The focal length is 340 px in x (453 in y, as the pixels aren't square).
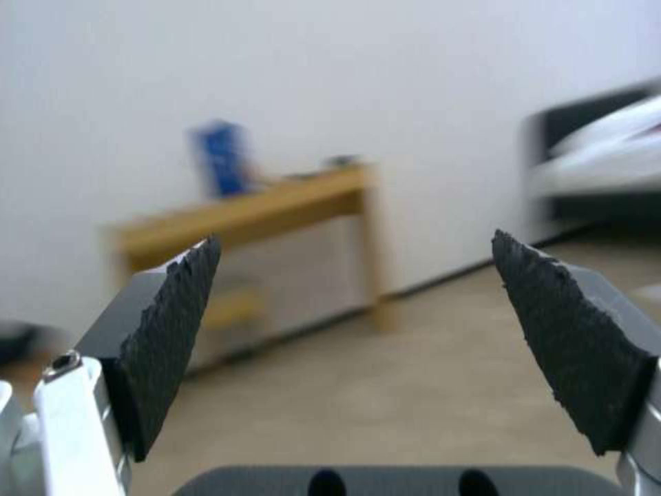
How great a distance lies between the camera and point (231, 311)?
222.9cm

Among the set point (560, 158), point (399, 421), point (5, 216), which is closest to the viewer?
point (399, 421)

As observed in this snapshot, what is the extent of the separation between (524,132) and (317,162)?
186.4 centimetres

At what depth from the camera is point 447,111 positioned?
2.681 meters

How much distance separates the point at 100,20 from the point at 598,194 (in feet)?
10.349

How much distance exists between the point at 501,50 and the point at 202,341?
289.9 centimetres

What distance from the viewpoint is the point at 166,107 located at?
207.9 centimetres

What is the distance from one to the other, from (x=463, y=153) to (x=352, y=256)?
1.136 metres

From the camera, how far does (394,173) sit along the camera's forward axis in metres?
2.549

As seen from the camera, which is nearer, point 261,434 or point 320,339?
point 261,434

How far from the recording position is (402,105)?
256.4 centimetres

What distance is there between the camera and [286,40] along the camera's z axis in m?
2.280

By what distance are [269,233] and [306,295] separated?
427mm

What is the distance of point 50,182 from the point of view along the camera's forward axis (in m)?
1.904

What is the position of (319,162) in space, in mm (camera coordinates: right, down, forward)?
(-86, -448, 2377)

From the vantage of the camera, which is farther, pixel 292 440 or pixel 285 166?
pixel 285 166

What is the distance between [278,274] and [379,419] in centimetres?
124.8

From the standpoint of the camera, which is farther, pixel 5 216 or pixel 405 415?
pixel 5 216

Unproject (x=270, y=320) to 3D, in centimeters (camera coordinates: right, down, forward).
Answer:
(-42.6, 38.4, 231.4)

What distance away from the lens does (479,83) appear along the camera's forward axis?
2.759 m

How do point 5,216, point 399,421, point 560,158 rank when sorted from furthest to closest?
point 560,158, point 5,216, point 399,421

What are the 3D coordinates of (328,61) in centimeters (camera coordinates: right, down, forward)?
(-2.7, -98.4, 237.5)

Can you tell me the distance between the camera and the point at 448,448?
1072 mm
